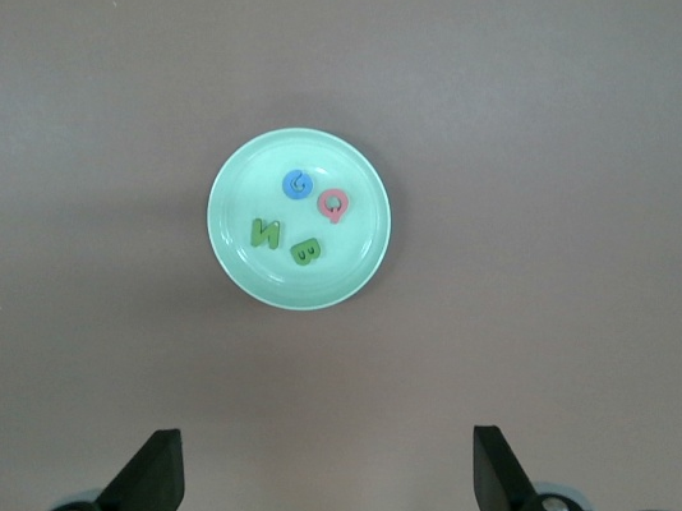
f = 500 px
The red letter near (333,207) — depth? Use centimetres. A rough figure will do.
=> 55 centimetres.
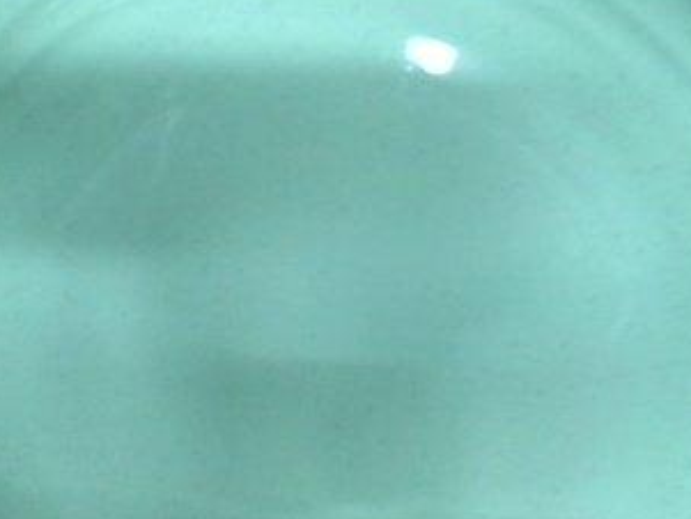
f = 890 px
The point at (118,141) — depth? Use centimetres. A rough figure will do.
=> 16 centimetres.
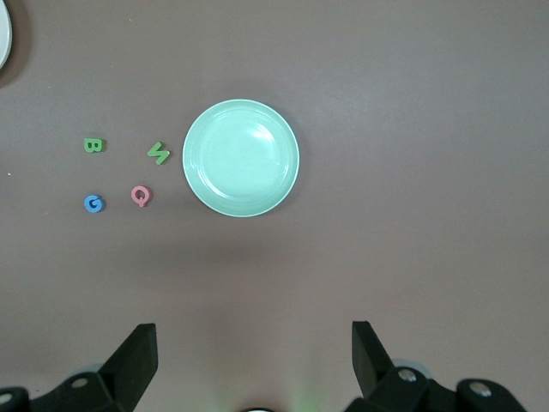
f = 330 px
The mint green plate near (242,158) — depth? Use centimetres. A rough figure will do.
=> 58 centimetres.
